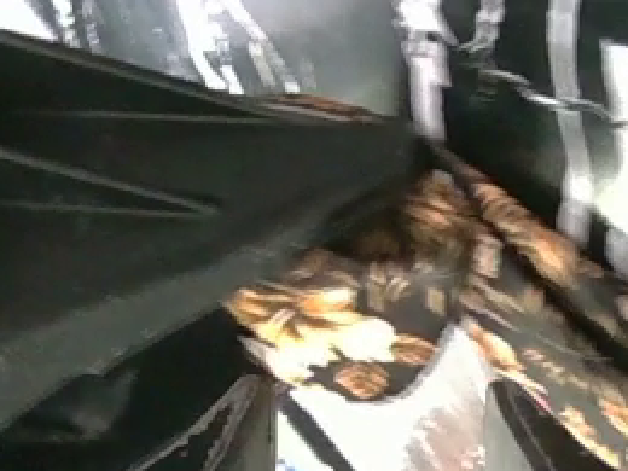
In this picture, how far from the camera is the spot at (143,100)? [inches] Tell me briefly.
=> Looks like 6.5 inches.
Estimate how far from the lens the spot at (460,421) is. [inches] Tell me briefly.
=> The camera is 9.1 inches from the spot at (460,421).
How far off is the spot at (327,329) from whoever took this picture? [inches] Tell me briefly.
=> Close to 6.8 inches.
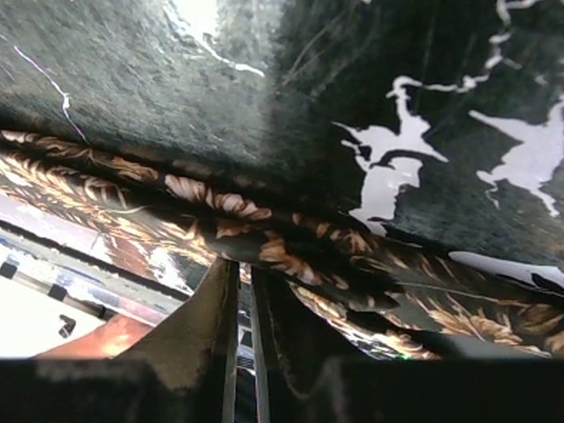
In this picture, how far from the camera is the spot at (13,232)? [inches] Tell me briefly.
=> Looks like 14.9 inches.
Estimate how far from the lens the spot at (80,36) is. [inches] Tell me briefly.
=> The camera is 2.9 inches from the spot at (80,36).
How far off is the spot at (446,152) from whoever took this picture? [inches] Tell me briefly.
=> Close to 2.7 inches.
